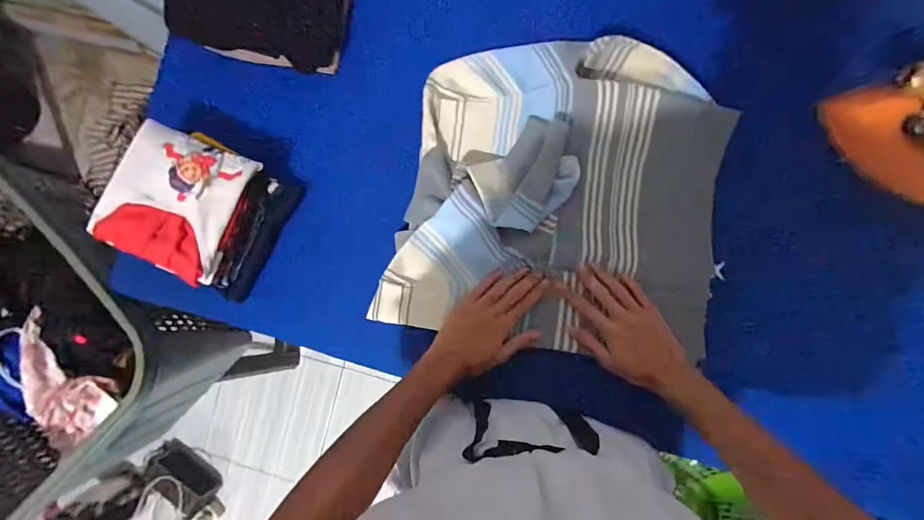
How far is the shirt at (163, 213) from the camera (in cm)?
54.1
